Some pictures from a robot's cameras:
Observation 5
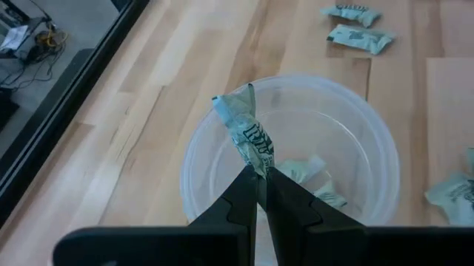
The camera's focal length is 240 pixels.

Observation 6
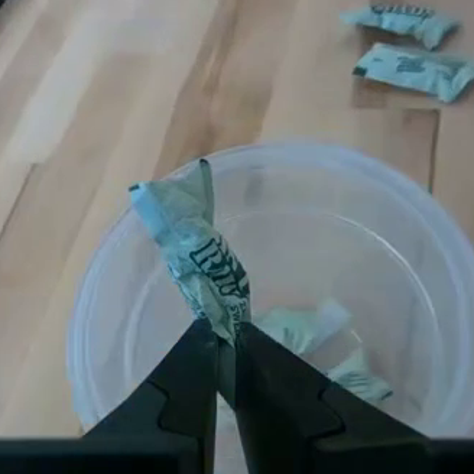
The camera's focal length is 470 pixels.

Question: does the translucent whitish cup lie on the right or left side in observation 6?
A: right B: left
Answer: A

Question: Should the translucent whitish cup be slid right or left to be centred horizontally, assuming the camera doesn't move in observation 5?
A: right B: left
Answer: B

